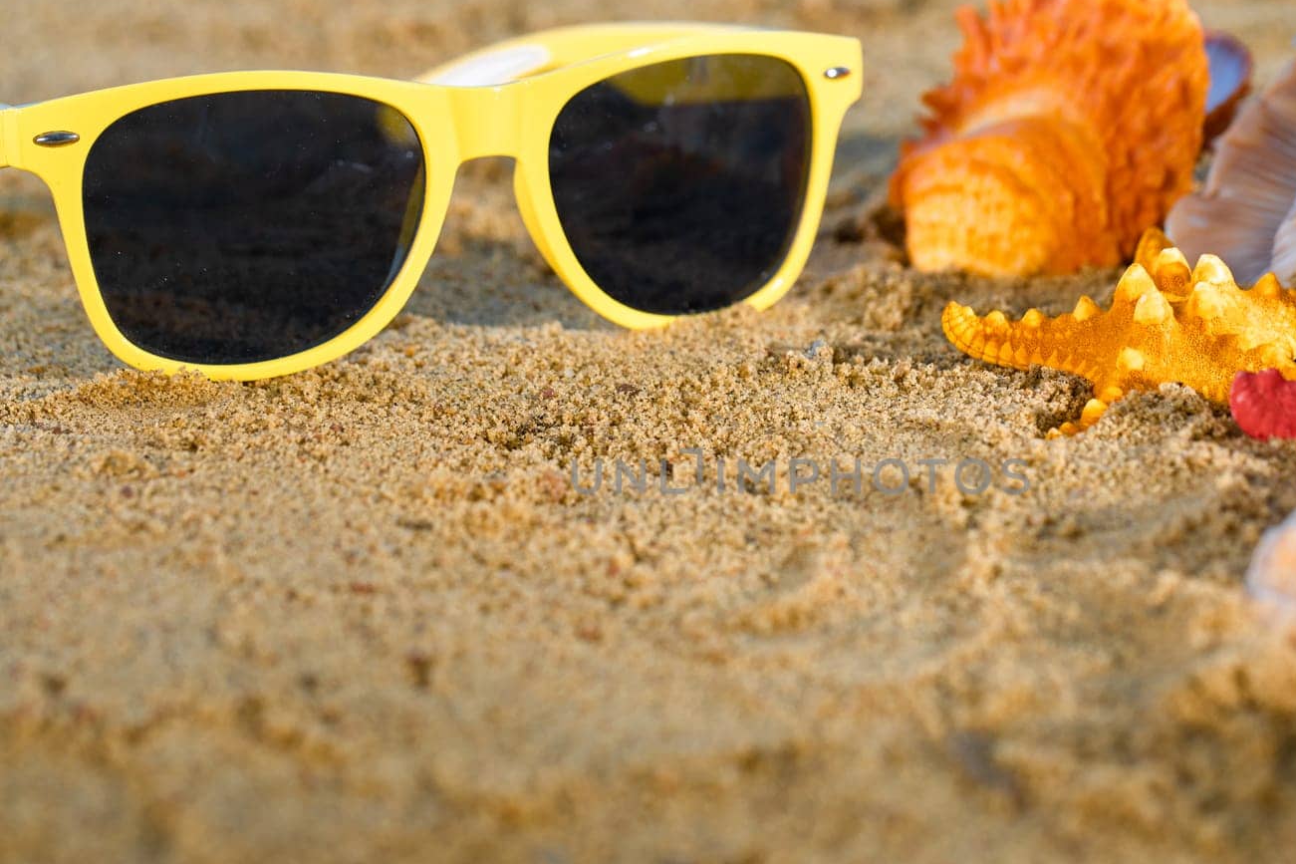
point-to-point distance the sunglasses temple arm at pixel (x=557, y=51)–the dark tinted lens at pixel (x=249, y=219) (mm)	77
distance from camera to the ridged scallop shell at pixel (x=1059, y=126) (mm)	372
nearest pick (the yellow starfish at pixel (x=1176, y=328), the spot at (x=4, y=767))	spot at (x=4, y=767)
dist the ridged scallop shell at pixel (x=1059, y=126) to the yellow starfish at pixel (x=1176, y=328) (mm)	70
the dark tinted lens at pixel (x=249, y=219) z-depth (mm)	336
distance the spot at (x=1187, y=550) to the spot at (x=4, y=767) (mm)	150
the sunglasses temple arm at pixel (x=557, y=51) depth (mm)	387
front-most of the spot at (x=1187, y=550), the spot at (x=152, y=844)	spot at (x=152, y=844)
